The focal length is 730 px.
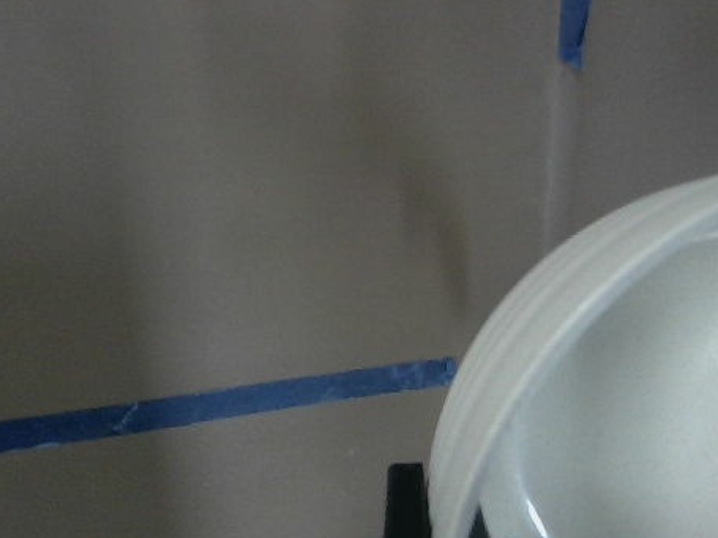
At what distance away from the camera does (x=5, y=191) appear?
0.190m

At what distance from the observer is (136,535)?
9.04 inches

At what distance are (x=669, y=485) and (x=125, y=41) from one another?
17.7 cm

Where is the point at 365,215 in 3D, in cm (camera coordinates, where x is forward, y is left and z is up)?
(21.8, -0.2, 1.6)

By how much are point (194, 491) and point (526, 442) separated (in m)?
0.108

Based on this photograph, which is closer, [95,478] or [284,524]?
[95,478]

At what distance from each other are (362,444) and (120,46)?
0.462 feet

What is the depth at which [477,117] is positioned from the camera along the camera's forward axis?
0.713 feet

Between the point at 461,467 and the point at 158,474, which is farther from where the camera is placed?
the point at 158,474

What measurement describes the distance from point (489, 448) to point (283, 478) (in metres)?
0.126

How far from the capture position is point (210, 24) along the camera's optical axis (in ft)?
0.624

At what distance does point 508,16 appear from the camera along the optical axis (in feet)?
0.691

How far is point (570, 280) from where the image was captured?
5.34 inches

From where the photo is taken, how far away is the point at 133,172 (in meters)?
0.197

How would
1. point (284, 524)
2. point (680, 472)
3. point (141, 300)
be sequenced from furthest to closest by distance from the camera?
point (284, 524) → point (141, 300) → point (680, 472)

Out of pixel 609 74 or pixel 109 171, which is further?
pixel 609 74

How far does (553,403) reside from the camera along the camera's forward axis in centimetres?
18.4

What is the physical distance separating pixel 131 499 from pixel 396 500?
0.382 ft

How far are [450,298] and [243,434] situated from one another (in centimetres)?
7.7

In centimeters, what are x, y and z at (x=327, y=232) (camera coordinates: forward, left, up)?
(21.6, 0.9, 1.1)

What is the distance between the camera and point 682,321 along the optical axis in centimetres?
17.7

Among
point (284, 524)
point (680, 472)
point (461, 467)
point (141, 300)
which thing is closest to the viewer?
point (461, 467)

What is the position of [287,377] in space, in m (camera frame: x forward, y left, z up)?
(0.227, 0.022, -0.034)
